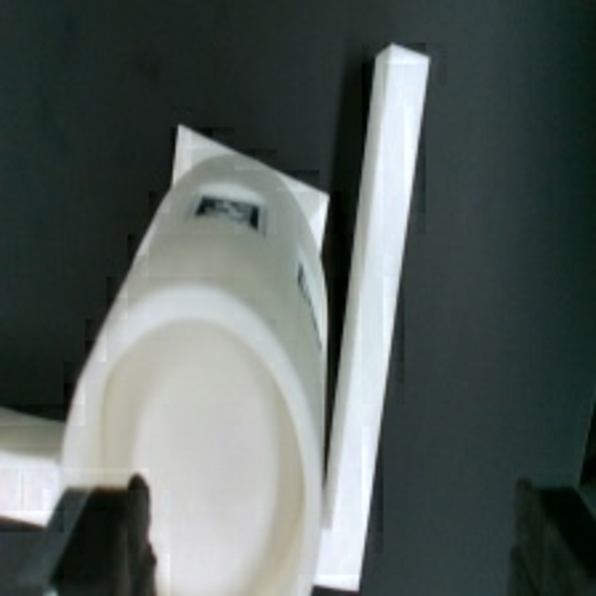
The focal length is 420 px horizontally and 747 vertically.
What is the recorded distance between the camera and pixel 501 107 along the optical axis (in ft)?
0.822

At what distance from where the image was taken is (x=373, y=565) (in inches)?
10.91

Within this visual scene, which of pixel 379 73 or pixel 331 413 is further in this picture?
pixel 331 413

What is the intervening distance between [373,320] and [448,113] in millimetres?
86

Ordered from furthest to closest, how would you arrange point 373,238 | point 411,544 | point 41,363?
point 411,544
point 41,363
point 373,238

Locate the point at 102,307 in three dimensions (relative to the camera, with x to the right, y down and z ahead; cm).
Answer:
(-11.5, 0.5, 24.4)

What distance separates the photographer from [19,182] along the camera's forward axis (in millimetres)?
232

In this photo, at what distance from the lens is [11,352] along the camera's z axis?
0.242 meters

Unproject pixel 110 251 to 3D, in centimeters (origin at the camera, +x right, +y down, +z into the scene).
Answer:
(-10.9, -1.3, 24.0)

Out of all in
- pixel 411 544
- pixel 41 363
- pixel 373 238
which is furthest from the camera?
pixel 411 544

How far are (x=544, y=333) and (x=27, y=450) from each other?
30.6 centimetres

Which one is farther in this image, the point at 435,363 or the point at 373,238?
the point at 435,363

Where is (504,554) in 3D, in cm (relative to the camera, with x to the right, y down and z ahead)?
(13.7, 10.0, 28.6)

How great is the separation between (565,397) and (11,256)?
0.341 metres

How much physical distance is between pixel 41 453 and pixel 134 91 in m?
0.120

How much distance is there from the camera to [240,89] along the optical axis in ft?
0.775

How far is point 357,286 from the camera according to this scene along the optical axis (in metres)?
0.231

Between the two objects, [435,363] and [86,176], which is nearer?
[86,176]

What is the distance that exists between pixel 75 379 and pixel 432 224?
8.57 inches

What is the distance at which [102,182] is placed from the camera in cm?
23.6

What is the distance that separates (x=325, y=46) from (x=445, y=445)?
160 millimetres

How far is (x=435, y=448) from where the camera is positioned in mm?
272

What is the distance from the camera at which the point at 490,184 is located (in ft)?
0.838
